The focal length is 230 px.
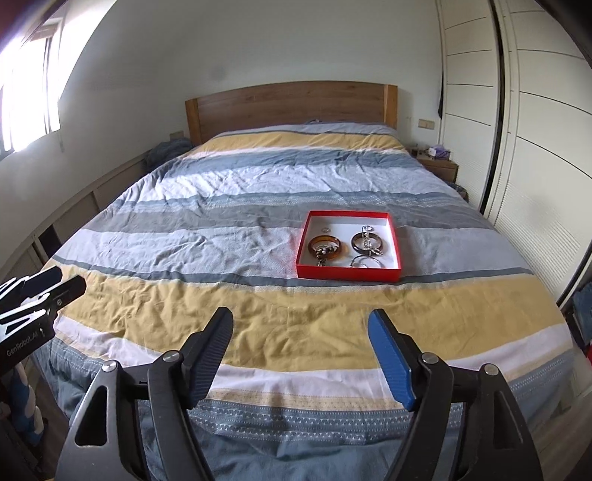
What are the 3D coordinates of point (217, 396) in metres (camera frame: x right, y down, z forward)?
(-0.110, 0.212, 0.248)

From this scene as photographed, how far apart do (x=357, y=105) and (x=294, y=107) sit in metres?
0.536

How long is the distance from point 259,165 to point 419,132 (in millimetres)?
1622

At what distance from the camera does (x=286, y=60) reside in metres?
1.521

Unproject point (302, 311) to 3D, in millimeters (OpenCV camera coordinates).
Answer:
(11, 123, 386)

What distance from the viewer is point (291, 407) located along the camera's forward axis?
0.794ft

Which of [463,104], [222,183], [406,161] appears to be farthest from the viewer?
[463,104]

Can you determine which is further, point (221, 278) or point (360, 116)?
point (360, 116)

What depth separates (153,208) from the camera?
811 millimetres

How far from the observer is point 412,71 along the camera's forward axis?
1.444m

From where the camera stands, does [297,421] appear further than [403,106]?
No

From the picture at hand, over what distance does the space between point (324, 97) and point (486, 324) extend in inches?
75.62

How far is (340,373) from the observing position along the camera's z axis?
0.286m

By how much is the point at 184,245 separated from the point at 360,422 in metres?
0.563

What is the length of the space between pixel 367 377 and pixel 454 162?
6.610 feet

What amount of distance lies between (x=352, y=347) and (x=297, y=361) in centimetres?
8.7

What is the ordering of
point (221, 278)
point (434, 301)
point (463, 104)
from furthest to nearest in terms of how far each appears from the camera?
point (463, 104) > point (221, 278) > point (434, 301)

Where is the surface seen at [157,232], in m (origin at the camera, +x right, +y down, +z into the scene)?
(-0.445, -0.031, 0.648)

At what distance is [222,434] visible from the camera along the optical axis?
20.6 centimetres

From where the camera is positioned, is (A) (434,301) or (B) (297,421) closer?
(B) (297,421)

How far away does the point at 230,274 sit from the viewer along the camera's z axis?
18.47 inches

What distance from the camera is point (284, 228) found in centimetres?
60.5

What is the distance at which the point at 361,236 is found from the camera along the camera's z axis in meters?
0.543
